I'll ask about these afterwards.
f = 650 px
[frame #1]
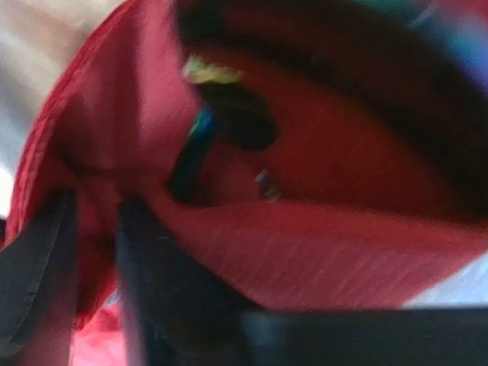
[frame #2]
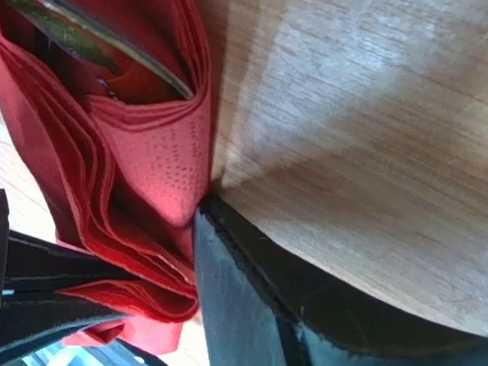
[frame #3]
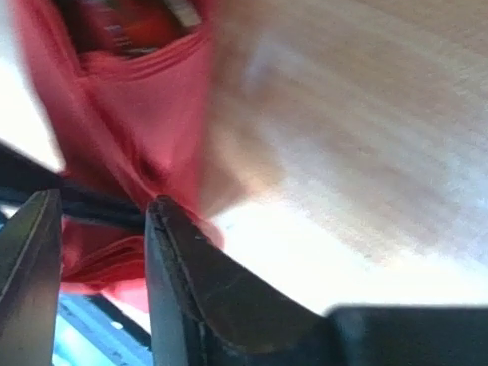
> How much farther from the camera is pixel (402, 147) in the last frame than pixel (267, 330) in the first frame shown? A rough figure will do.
3 inches
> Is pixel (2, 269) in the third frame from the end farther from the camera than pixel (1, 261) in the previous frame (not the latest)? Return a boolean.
False
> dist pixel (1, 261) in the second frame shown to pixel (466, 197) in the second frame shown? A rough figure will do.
3 inches
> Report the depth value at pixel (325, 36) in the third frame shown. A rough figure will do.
4 inches
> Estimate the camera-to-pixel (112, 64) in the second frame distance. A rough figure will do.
4 inches
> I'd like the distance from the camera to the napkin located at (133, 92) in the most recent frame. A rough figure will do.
5 inches
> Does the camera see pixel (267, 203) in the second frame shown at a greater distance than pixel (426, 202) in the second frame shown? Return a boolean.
True
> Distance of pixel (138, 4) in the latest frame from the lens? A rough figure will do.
5 inches
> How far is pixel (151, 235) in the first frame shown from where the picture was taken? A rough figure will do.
4 inches
